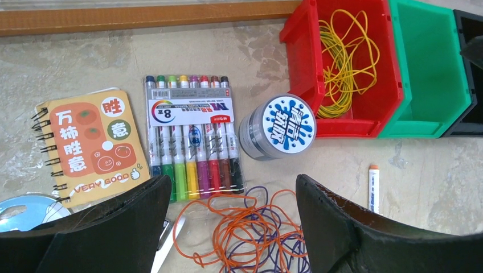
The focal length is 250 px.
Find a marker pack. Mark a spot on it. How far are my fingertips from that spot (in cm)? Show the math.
Where the fingertips would meet: at (232, 180), depth ≈ 14.8 cm
Marker pack: at (192, 136), depth ≈ 26.9 cm
Forward = object depth - fingertip depth = 26.9 - 14.8 = 12.1 cm
Right of the fingertips ≈ -5.0 cm
Down from the fingertips ≈ -2.7 cm
Distance = √(forward² + right² + down²) = √(12.1² + (-5.0)² + (-2.7)²) = 13.4 cm
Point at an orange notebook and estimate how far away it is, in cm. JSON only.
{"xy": [84, 126], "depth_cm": 24.0}
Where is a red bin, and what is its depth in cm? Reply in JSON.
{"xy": [361, 123], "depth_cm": 30.7}
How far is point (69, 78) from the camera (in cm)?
25.2
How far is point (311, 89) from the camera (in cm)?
26.4
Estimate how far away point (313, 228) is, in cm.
11.2
